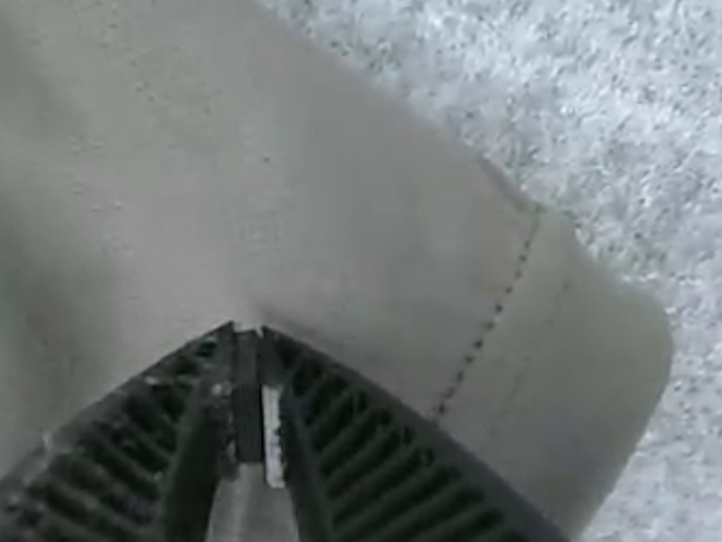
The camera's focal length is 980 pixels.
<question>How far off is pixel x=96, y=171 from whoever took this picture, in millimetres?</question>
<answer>136 mm</answer>
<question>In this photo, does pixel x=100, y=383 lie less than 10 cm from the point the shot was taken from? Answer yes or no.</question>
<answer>no</answer>
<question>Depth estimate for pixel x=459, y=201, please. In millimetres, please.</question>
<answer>143 mm</answer>
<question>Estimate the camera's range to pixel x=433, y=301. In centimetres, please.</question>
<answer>14.5 cm</answer>
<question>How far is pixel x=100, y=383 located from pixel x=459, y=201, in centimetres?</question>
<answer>6.0 cm</answer>
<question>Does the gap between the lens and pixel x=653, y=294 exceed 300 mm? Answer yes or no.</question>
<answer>no</answer>
